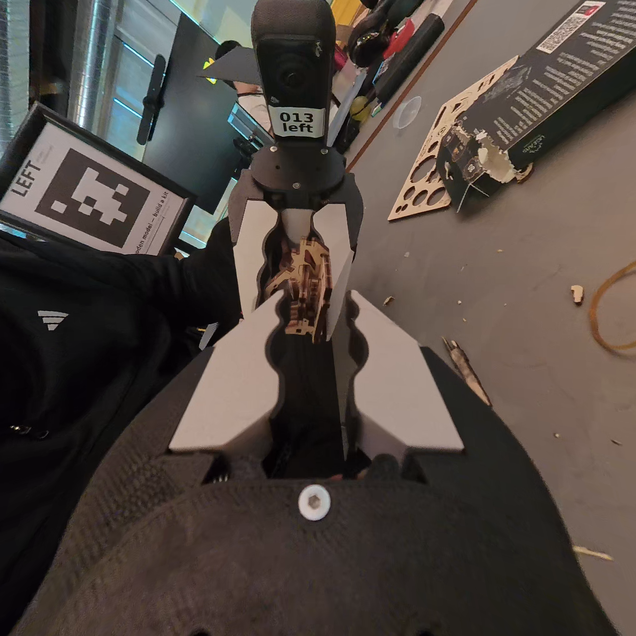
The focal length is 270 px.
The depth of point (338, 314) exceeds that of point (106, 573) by 5.3 inches.
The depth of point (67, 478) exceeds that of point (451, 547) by 6.9 inches.
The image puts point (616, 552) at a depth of 4.0 inches.
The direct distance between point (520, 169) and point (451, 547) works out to 10.0 inches.
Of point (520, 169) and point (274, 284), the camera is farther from point (520, 169).
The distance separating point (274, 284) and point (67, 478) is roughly 9.4 inches.
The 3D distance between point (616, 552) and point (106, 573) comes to 6.6 inches.
